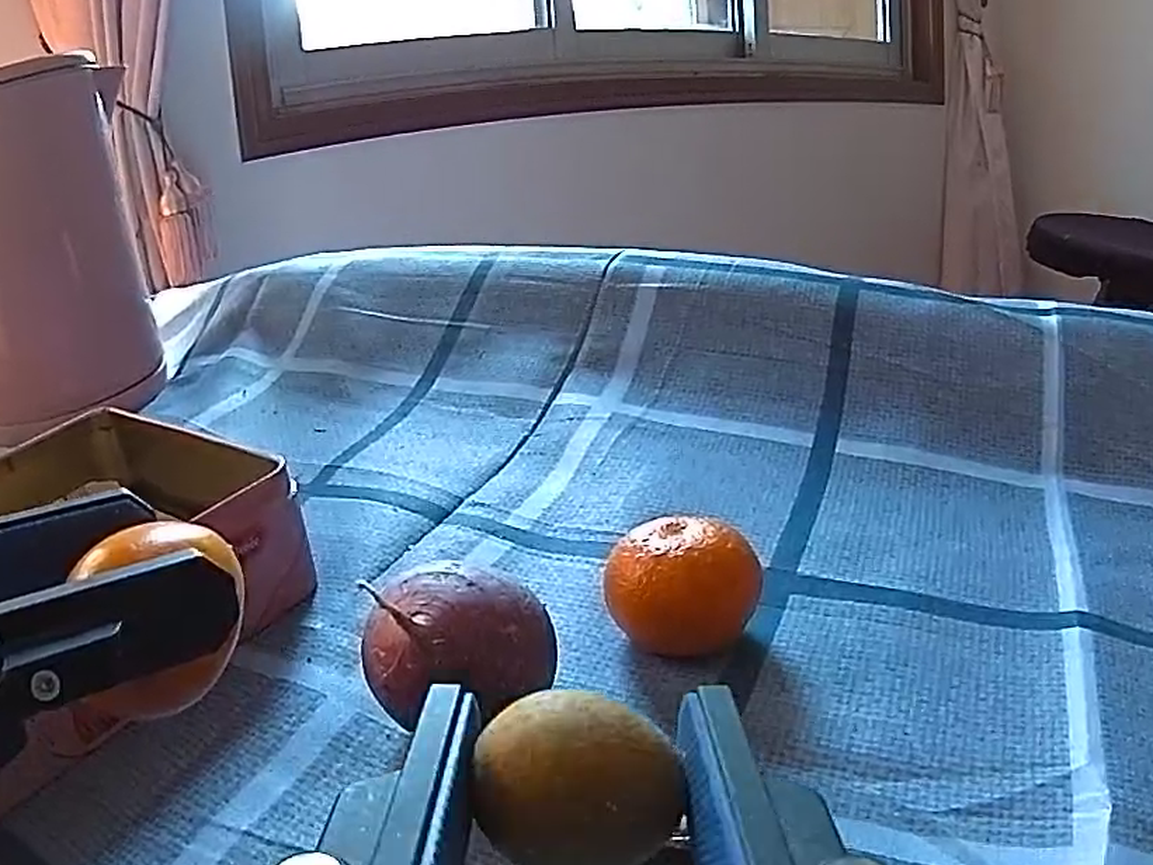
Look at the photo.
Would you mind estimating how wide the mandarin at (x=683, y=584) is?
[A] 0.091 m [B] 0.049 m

B

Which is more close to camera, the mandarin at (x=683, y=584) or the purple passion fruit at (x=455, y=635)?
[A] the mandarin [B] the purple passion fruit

B

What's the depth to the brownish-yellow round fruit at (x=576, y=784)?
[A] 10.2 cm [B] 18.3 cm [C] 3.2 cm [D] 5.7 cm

A

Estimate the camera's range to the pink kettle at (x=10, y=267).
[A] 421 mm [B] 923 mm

A

